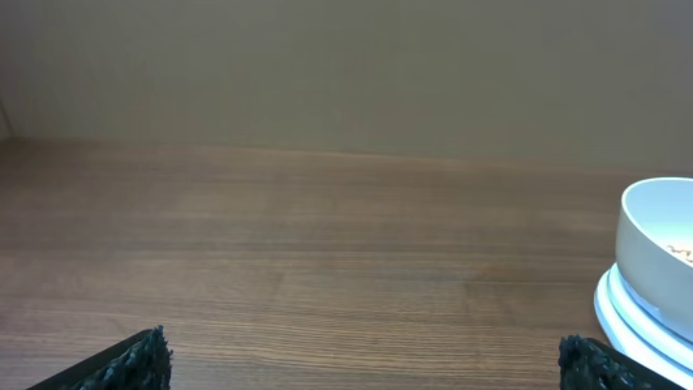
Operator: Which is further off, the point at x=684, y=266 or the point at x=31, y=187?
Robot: The point at x=31, y=187 is the farther one.
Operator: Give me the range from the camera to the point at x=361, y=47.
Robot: Maybe 55 cm.
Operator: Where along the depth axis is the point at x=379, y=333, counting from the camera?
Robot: That's 32 cm.
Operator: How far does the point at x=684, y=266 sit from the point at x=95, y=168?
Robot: My estimate is 62 cm.
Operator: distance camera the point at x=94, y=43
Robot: That's 58 cm.
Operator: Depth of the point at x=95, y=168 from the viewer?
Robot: I'd say 56 cm.
